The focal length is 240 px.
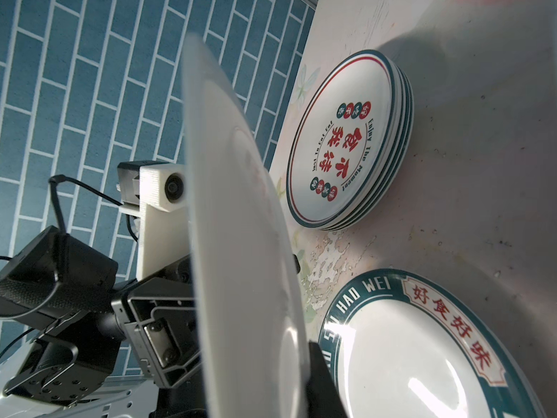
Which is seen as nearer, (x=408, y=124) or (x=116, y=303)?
(x=116, y=303)

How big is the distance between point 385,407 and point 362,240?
0.146 m

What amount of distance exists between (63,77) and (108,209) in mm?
249

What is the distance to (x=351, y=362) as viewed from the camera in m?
0.215

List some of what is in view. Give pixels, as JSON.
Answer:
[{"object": "held plate", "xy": [240, 234]}]

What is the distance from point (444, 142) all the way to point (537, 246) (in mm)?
105

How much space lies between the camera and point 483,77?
0.630 feet

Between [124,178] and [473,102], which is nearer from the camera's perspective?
[124,178]

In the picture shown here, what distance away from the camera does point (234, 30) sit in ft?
1.892

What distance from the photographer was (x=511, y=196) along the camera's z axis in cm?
15.6

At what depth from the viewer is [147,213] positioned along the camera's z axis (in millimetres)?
163

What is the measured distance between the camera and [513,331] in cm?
13.9

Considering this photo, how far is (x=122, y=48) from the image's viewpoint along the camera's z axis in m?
0.515

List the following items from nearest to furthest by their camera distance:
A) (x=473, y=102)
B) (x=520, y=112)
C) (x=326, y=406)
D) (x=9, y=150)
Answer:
(x=326, y=406) → (x=520, y=112) → (x=473, y=102) → (x=9, y=150)

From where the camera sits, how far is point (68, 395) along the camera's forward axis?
0.201 metres

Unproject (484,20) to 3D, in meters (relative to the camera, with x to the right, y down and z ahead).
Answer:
(0.178, -0.152, 0.202)

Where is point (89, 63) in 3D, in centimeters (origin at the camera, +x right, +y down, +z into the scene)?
(-36.8, -26.5, 50.3)

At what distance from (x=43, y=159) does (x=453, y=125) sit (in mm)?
689
